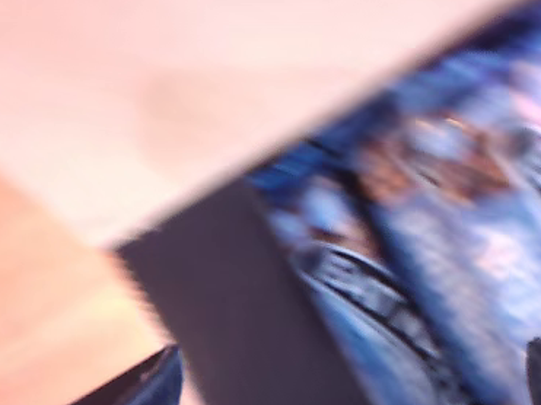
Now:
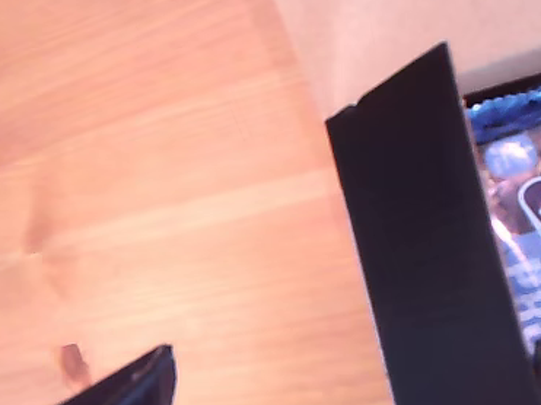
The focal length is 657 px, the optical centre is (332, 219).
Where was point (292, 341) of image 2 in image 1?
out of view
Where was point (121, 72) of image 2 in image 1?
out of view
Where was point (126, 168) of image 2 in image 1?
out of view
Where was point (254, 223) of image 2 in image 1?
[86, 337]
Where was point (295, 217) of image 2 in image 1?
[115, 326]
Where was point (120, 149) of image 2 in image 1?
out of view
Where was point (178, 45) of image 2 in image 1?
out of view
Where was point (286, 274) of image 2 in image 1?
hidden
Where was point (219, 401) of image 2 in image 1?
out of view
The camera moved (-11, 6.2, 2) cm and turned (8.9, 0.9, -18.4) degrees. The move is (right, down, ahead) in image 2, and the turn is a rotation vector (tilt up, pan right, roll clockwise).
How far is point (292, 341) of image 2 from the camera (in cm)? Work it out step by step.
In image 1: out of view, so can't triangulate
Depth ~ 27.8 cm
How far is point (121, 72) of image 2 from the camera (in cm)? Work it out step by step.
In image 1: out of view, so can't triangulate
Depth ~ 31.8 cm
